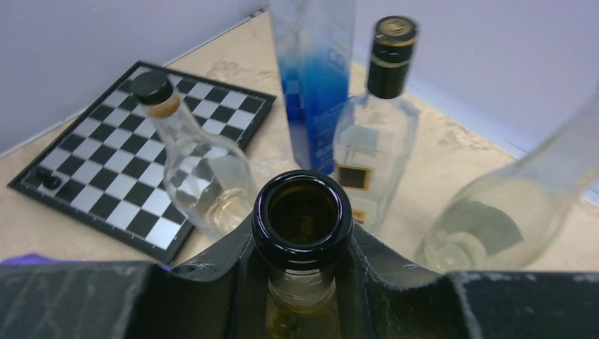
Query: What's the actual width across the black cap seen at 152,90 in mm?
Result: My estimate is 26 mm.
Query: Is the black cap seen at 152,90 or is the wine bottle seen at 302,222 the farther one from the camera?
Result: the black cap
Query: What is the direct line distance between the black cap seen at 152,90 and the wine bottle seen at 302,222 in mm?
Result: Around 165 mm, point to point.
